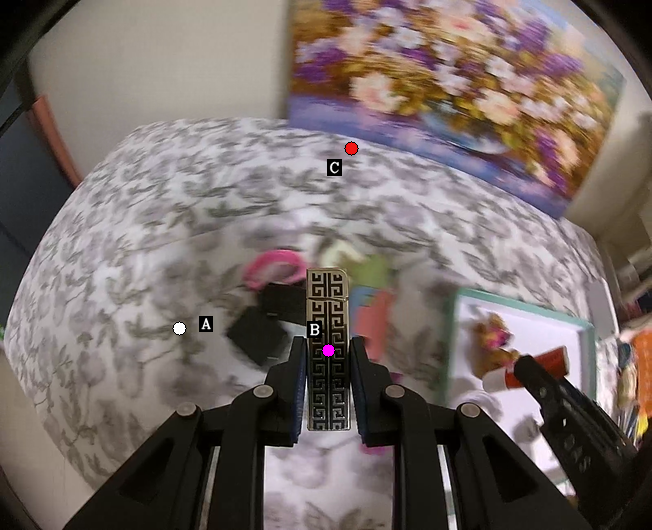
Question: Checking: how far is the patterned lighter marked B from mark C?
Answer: 0.370 metres

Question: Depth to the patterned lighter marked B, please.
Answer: 0.116 metres

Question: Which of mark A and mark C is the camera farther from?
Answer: mark C

